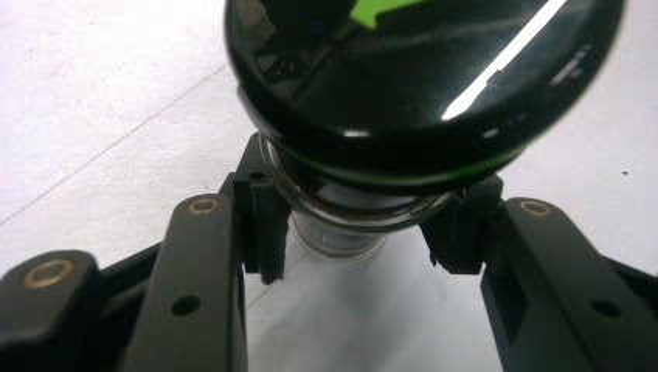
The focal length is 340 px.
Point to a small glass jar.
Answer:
(342,228)

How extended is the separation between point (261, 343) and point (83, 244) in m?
0.081

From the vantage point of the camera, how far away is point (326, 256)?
12.7 cm

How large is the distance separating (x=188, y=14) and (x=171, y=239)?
0.471 ft

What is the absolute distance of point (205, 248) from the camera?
0.214 ft

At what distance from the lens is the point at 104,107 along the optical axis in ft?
0.496

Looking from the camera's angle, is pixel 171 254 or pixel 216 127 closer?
pixel 171 254

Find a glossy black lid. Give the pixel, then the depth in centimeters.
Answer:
(418, 76), 5.4 centimeters

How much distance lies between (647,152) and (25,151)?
27.5cm

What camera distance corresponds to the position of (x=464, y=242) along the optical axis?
0.301 feet

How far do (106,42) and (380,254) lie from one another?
0.535 ft

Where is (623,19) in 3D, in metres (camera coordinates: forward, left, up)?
(0.172, -0.151, 0.086)

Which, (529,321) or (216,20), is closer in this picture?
(529,321)

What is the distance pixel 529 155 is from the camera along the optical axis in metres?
0.149

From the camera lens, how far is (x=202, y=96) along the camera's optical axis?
154 mm

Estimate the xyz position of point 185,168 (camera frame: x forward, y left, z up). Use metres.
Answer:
(0.143, 0.061, 0.008)

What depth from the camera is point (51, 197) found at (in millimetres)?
138

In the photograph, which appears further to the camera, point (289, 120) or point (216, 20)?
point (216, 20)

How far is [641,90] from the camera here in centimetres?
16.1
